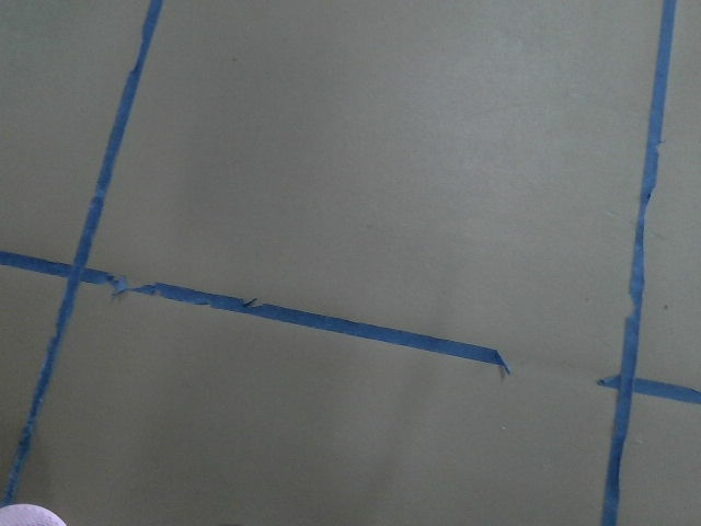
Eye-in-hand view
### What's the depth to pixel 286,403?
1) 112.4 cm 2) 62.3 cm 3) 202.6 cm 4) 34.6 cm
4

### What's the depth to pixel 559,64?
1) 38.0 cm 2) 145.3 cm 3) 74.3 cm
1

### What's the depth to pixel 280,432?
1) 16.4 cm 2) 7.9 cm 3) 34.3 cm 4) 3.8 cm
3

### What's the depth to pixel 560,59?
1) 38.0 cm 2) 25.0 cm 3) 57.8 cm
1

